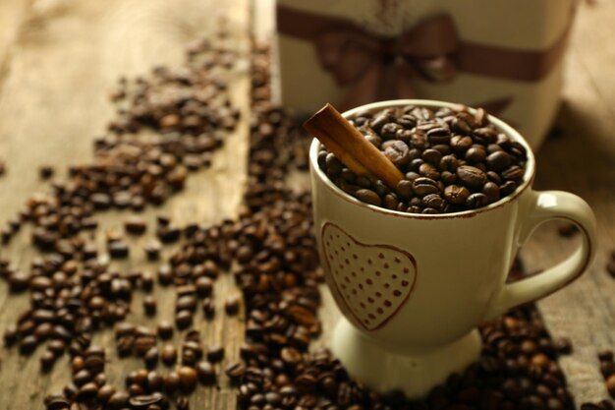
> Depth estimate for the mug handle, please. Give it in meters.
Approx. 0.535 metres.
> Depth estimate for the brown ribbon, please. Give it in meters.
Approx. 0.689 metres.
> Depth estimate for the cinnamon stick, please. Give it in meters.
Approx. 0.505 metres.
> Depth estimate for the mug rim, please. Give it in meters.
Approx. 0.487 metres.
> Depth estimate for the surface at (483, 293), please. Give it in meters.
Approx. 0.522 metres.
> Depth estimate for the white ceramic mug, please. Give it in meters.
Approx. 0.503 metres.
